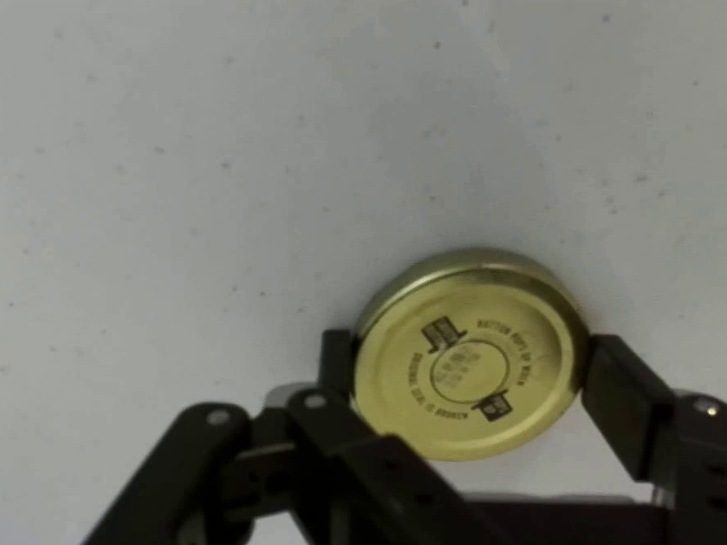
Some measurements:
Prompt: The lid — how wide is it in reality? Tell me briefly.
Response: I'd say 6.1 centimetres.

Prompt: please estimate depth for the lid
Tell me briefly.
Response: Roughly 16.1 centimetres from the viewpoint.

